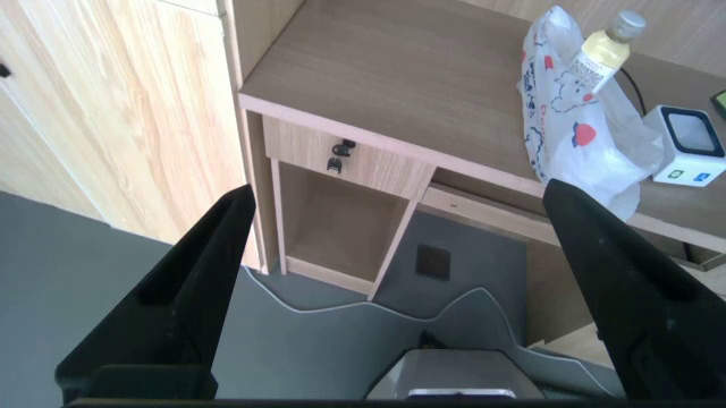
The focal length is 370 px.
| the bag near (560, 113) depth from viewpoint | 46.9 centimeters |
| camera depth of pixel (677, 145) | 55.8 centimeters |
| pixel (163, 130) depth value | 64.4 centimeters |
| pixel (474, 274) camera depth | 123.6 centimeters |
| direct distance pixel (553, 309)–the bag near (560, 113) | 75.0 centimeters |
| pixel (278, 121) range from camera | 57.6 centimeters |
